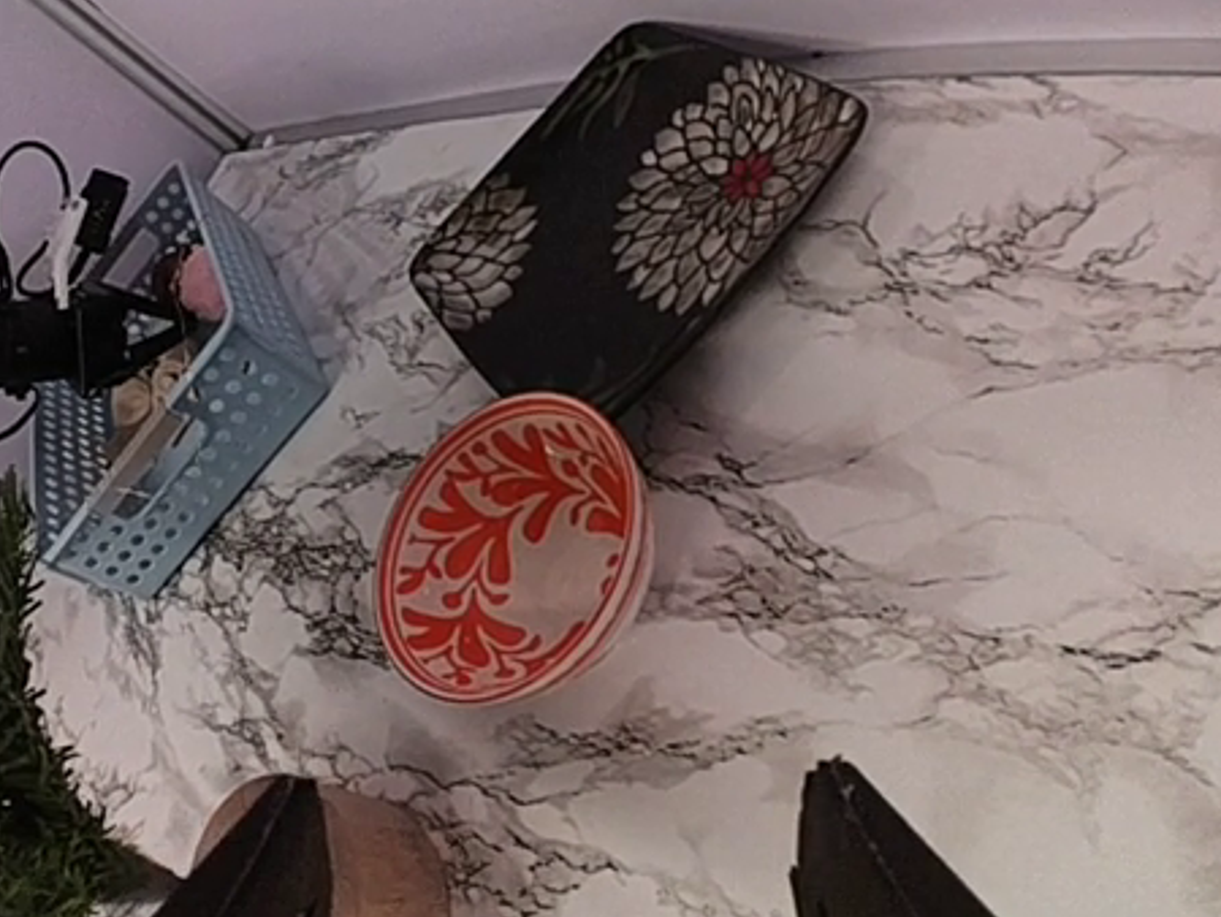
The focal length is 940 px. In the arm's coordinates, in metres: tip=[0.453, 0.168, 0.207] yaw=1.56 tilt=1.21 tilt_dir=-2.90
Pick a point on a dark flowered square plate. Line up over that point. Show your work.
Dark flowered square plate: at (676, 158)
Spot straight below the gripper: (953, 886)
Error right in the picture ≈ -0.052 m
Error up in the picture ≈ 0.328 m
Picture right, in the arm's axes = (cos(yaw), sin(yaw)) = (cos(1.56), sin(1.56)) = (0.011, 1.000)
Picture up, in the arm's axes = (-sin(yaw), cos(yaw)) = (-1.000, 0.011)
Move = error right * picture right + error up * picture up = -0.052 * (0.011, 1.000) + 0.328 * (-1.000, 0.011) = (-0.329, -0.048) m
New position = tip + move = (0.453, 0.168) + (-0.329, -0.048) = (0.124, 0.120) m
Length of the move = sqrt((-0.329)^2 + (-0.048)^2) = 0.332 m
Lined up before moving (within 0.02 m)? 0.332 >= 0.02, so no
